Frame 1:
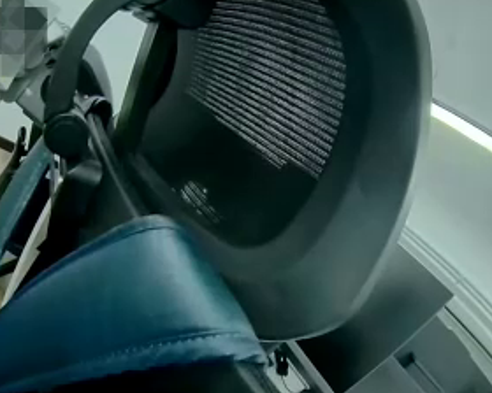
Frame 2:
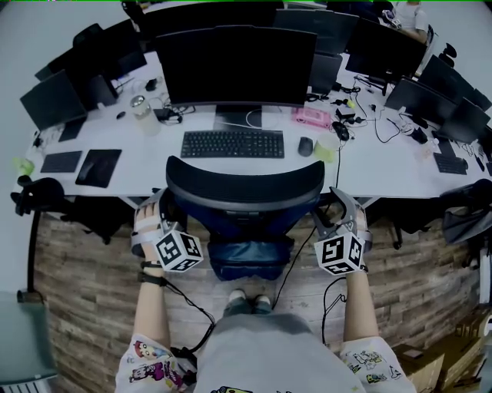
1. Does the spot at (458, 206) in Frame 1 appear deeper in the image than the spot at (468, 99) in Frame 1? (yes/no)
Yes
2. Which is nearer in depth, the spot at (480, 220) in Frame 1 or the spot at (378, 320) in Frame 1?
The spot at (378, 320) in Frame 1
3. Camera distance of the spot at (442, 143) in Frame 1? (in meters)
Approx. 2.73 metres
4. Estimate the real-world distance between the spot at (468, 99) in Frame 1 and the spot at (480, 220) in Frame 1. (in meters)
Approx. 1.39 metres
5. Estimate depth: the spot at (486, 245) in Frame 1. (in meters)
Approx. 2.43 metres
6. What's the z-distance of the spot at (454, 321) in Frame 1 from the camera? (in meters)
Approx. 2.15 metres
